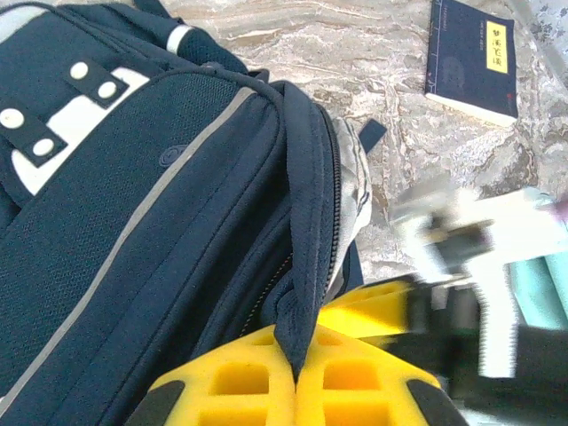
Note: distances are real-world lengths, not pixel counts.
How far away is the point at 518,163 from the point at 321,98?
284 millimetres

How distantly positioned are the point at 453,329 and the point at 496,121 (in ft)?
1.360

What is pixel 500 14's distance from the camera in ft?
1.806

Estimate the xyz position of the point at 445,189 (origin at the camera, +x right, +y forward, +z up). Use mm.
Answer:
(65, 144, 10)

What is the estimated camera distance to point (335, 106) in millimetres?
416

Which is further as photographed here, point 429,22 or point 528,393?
point 429,22

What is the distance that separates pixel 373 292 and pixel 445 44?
427mm

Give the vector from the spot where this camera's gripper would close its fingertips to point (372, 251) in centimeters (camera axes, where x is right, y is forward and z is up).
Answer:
(8.8, 28.0, -0.6)

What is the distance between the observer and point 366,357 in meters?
0.071

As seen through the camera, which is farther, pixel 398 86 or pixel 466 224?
pixel 398 86

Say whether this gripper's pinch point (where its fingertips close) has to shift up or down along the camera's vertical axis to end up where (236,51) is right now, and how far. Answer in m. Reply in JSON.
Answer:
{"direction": "up", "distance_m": 0.224}

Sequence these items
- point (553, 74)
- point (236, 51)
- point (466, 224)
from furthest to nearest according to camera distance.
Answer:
point (553, 74), point (236, 51), point (466, 224)

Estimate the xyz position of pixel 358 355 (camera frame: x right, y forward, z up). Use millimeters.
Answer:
(15, 72, -29)

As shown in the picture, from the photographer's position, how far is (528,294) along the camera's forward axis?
1.248 ft

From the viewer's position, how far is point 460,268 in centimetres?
13.9

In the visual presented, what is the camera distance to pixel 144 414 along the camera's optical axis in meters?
0.054

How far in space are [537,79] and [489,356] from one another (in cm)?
54.7

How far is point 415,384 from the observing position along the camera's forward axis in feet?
0.199

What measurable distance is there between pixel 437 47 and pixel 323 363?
20.68 inches

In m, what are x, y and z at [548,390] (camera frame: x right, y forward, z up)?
(0.104, 0.137, -0.070)

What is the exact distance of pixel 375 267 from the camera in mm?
369

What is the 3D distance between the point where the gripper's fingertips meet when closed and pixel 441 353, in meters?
0.100

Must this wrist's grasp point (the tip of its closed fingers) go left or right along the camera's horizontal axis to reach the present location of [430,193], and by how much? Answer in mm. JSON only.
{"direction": "right", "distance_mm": 59}

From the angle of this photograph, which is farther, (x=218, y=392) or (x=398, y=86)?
(x=398, y=86)

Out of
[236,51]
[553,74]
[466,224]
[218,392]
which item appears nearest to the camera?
[218,392]

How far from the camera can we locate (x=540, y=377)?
5.50 inches

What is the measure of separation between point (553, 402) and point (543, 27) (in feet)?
2.171
